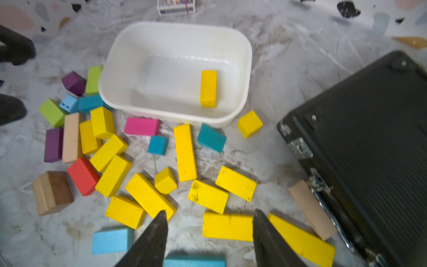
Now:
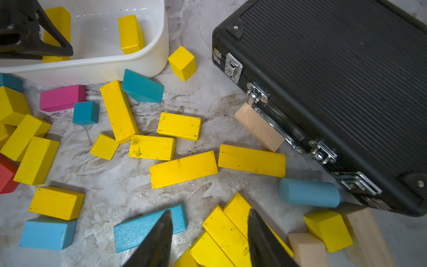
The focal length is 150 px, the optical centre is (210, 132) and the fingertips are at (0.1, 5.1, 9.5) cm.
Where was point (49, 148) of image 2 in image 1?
[125, 168]
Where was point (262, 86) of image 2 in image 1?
[329, 180]
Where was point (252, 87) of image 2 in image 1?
[317, 175]
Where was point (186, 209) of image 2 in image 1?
[226, 264]
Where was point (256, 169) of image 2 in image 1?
[302, 252]
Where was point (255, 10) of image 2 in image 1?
[336, 104]
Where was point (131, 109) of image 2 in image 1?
[194, 151]
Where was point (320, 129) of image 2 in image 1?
[381, 243]
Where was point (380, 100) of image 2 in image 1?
out of view
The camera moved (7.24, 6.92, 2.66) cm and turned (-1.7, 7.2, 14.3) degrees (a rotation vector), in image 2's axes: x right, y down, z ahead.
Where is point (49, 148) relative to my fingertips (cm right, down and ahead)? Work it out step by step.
Same point in image 1: (125, 168)
Lens distortion: small
Without the rotation = (125, 168) rotated by (1.7, -7.2, -14.3) degrees = (111, 190)
Shift in x = 111 − 49 = 62 px
Pixels from centre = 111 − 210 = -99 px
Depth = (focal length × move right − pixels from centre × move ahead) / shift = (150 × 7.24 − (-99) × 2.66) / 62 = (1086 − (-263.34)) / 62 = 1349.34 / 62 = 21.8 cm
Right of the camera ≈ -23.4 cm
Down from the camera ≈ 2.1 cm
From the fingertips = (right, down, depth) − fingertips = (-23.4, 2.1, 21.8) − (0.1, 5.1, 9.5) = (-23.5, -3.0, 12.3) cm
Between the fingers? no
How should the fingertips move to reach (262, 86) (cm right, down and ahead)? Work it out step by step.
Same point in image 1: (329, 180)
Lens distortion: small, but non-square pixels can throw off triangulation
Depth ≈ 19.1 cm
Right of the camera ≈ 6.6 cm
Down from the camera ≈ -5.5 cm
From the fingertips = (right, down, depth) − fingertips = (6.6, -5.5, 19.1) − (0.1, 5.1, 9.5) = (6.5, -10.6, 9.6) cm
Between the fingers? no
